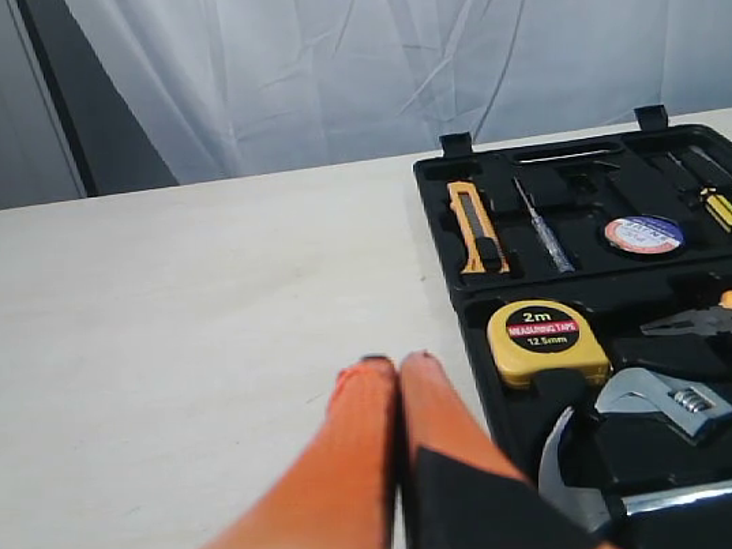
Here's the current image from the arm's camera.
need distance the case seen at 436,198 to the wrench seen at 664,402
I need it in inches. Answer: 10.4 in.
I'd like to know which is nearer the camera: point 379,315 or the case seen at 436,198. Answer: Point 379,315.
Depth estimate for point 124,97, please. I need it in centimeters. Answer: 70.9 cm.
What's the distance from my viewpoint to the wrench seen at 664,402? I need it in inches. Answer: 13.4 in.
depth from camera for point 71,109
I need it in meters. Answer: 0.755 m.
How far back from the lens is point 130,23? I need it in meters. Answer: 0.643 m.
